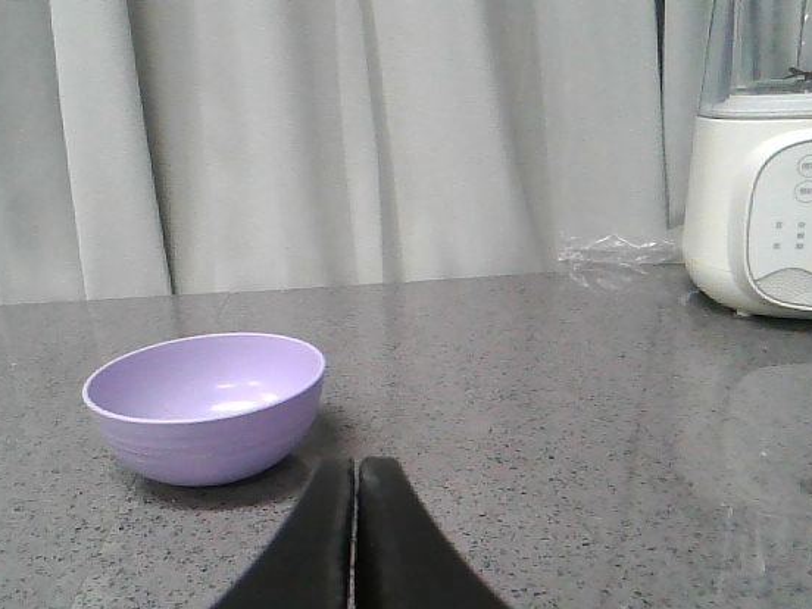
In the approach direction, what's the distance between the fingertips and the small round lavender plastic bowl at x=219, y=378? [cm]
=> 32.6 cm
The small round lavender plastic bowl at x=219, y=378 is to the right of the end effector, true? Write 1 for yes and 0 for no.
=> 0
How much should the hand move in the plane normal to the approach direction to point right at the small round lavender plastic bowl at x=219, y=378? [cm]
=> left 8.5 cm, then down 12.7 cm
